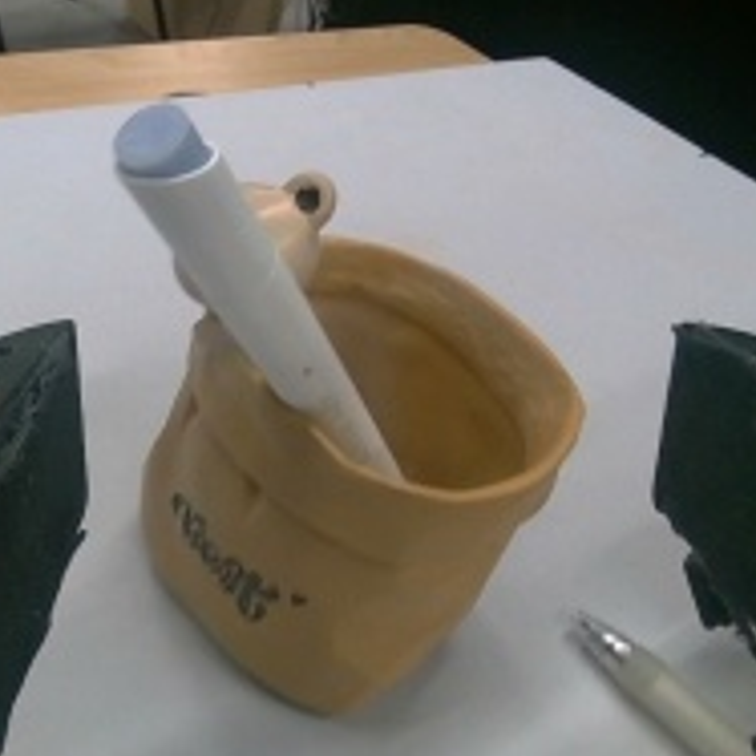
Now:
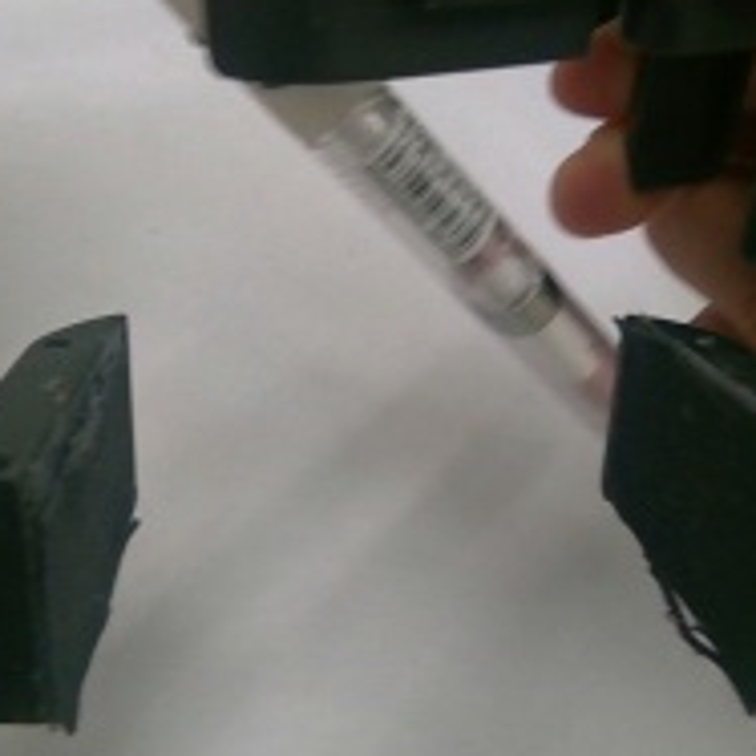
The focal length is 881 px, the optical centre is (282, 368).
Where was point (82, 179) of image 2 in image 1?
[564, 519]
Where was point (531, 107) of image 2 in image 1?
out of view
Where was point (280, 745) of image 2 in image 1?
out of view
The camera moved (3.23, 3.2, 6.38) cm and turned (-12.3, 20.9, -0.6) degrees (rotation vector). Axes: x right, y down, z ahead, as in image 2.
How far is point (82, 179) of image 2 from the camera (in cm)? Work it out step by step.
In image 1: (564, 519)
Lens distortion: small
Corrected for the turn = (564, 519) rotated by (12.3, -20.9, 0.6) degrees = (230, 325)
Shift in x = 230 − 82 = 148 px
Pixels from centre = 230 − 282 = -52 px
Depth = (focal length × move right − pixels from centre × move ahead) ÷ shift = (881 × 3.23 − (-52) × 6.38) ÷ 148 = (2845.63 − (-331.76)) ÷ 148 = 3177.39 ÷ 148 = 21.5 cm
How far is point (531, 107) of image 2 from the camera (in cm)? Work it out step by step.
In image 1: out of view, so can't triangulate
Estimated depth ≈ 37.4 cm
